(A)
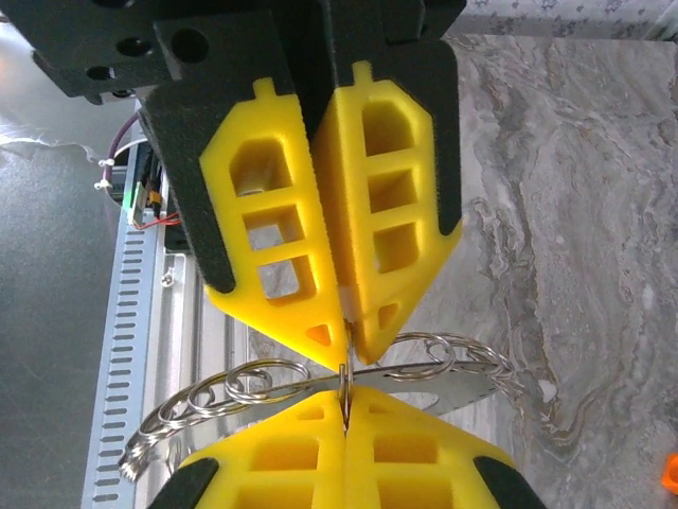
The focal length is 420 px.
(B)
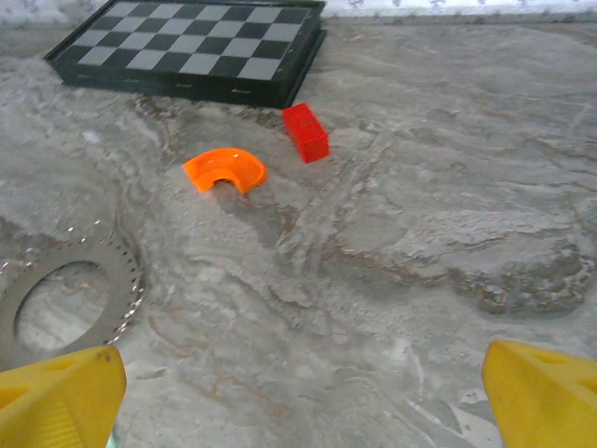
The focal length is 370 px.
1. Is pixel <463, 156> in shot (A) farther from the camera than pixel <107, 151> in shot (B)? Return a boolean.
true
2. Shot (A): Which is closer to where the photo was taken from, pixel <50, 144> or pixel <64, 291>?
pixel <64, 291>
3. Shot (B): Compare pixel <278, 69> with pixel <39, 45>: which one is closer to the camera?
pixel <278, 69>
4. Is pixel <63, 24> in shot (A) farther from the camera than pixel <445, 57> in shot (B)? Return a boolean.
false
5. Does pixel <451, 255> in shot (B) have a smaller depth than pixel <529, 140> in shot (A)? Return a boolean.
true
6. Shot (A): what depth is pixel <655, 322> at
454 mm
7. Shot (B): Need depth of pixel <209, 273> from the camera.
326 mm
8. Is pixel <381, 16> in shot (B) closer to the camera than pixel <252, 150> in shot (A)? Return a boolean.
false
